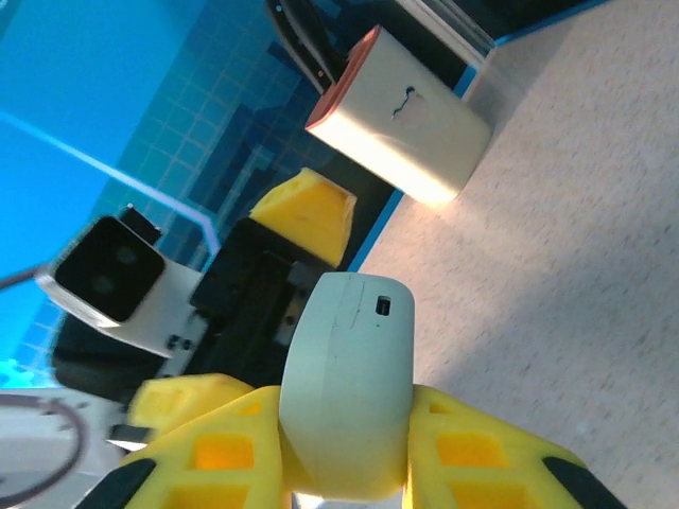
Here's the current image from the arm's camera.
camera depth of the surface at column 649, row 443 (meters) = 0.24
less depth (the surface at column 365, row 257 vs the surface at column 407, row 80) = surface at column 407, row 80
deeper object, the surface at column 108, row 491 vs the surface at column 44, row 436 = surface at column 44, row 436
the surface at column 365, row 257 / the surface at column 649, row 443 distance (meters) = 0.51
lens-to-surface at column 421, row 225 distance (meters) = 0.60
